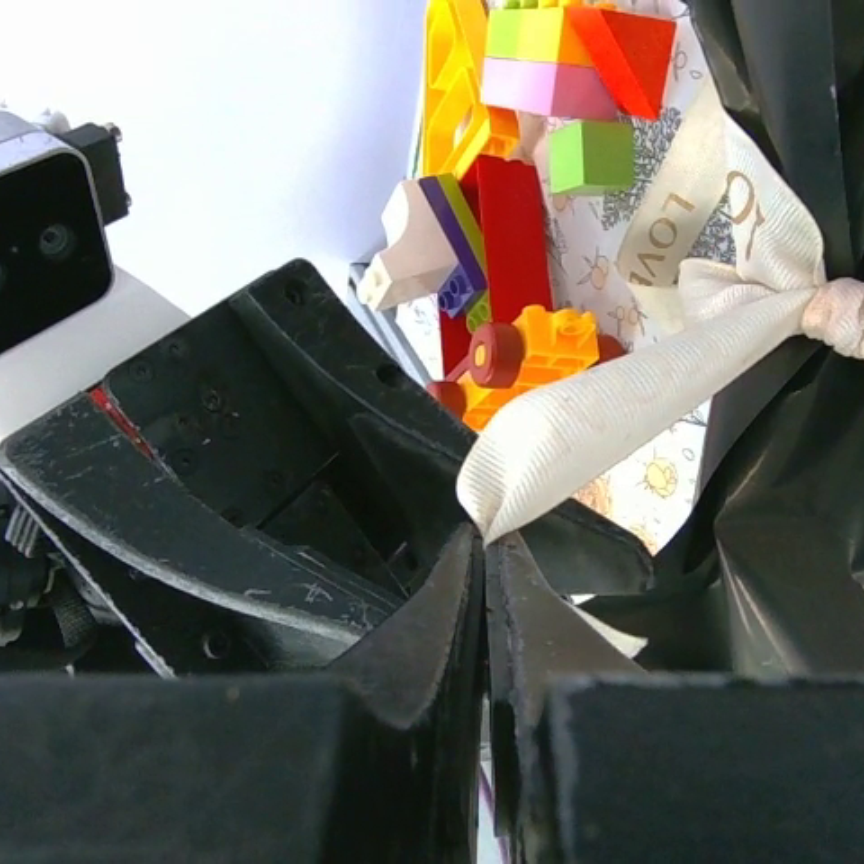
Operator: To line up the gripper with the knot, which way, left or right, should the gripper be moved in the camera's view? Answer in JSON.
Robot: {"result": "right"}
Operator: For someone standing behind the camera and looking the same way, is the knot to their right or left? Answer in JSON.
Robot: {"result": "right"}
